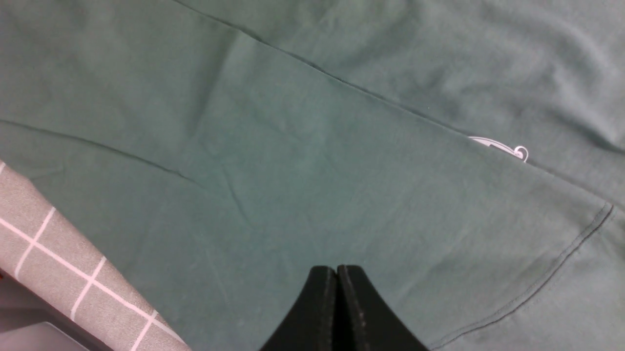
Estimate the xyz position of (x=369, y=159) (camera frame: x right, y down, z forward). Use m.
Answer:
(0.031, -0.015, 0.282)

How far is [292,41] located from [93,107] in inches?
5.84

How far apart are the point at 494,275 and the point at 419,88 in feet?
0.416

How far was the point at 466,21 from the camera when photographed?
0.286 metres

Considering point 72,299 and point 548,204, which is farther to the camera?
point 72,299

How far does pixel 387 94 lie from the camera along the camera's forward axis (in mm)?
289

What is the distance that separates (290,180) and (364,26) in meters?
0.113

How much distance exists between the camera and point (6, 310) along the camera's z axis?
1.620 ft

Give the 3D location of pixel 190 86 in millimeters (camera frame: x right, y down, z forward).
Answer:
(-91, -68, 307)

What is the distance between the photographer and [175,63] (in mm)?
310

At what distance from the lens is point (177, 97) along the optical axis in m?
0.307

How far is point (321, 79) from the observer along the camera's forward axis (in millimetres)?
292

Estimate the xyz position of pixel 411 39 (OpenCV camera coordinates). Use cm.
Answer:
(5.8, -9.4, 28.9)

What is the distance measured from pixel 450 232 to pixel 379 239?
4.5 centimetres

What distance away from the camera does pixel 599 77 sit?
0.278 metres

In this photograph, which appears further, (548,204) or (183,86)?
(183,86)

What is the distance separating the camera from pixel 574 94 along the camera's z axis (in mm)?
278

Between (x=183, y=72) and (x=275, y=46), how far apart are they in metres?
0.067

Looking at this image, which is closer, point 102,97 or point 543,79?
point 543,79

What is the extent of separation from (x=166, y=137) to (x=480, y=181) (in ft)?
0.689

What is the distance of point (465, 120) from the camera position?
281mm
